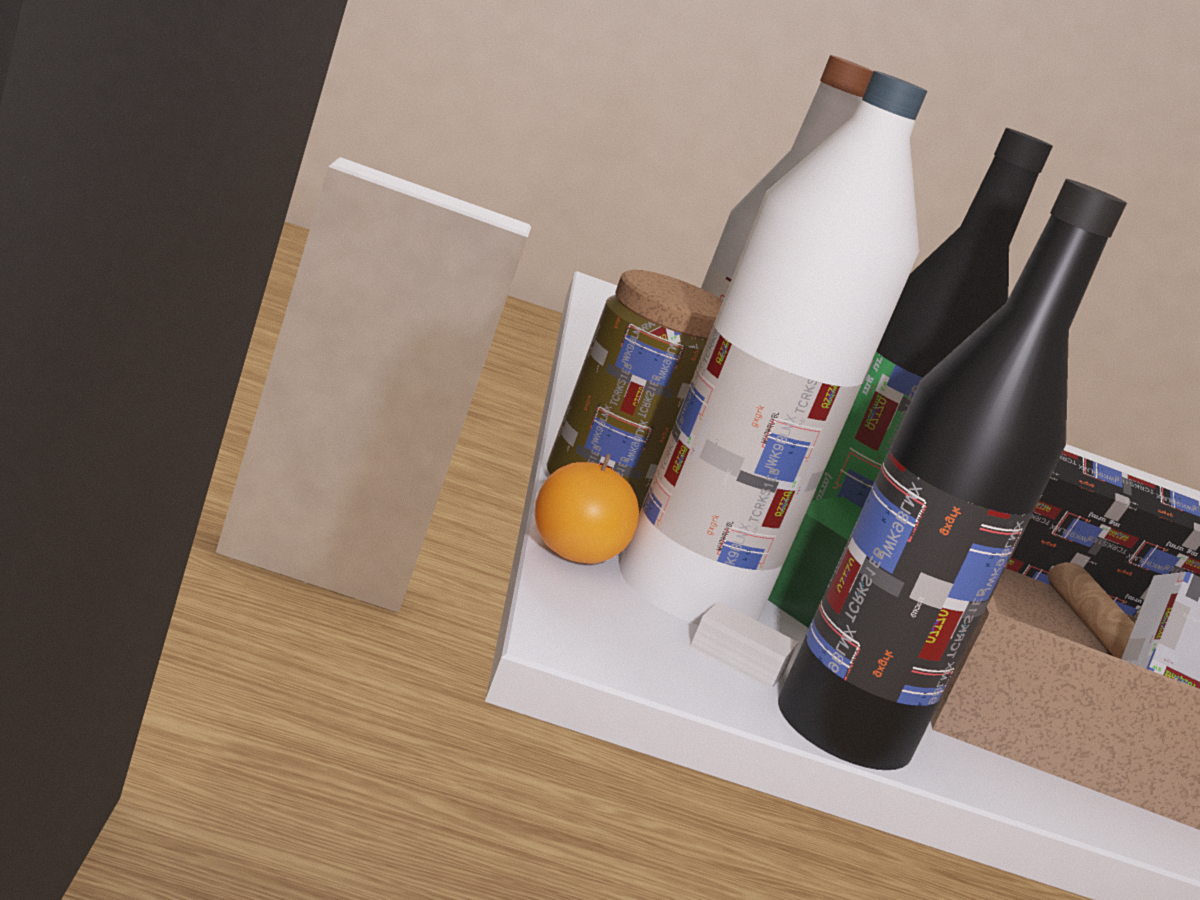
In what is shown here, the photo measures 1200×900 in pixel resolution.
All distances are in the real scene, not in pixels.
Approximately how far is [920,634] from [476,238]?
59.26 inches

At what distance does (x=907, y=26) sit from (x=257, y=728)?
2811 mm

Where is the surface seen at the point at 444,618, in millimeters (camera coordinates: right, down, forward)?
(-244, 264, 2412)

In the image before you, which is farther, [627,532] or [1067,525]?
[1067,525]

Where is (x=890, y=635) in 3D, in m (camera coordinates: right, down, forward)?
(0.142, 0.091, 0.752)

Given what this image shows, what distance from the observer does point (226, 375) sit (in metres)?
1.486

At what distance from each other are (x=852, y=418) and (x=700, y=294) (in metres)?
0.123

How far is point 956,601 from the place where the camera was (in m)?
0.745

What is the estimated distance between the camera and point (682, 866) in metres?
2.016

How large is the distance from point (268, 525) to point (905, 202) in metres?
1.680

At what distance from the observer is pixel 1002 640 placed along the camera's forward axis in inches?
32.39

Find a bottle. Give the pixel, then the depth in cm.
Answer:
(948,508), 72.9 cm

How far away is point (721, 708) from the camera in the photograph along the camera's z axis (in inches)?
30.76

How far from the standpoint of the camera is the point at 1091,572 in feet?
3.651

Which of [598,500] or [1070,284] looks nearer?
[1070,284]

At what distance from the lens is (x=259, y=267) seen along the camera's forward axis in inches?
57.60

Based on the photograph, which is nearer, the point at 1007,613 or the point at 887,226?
the point at 887,226

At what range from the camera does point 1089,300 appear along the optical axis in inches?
169.68
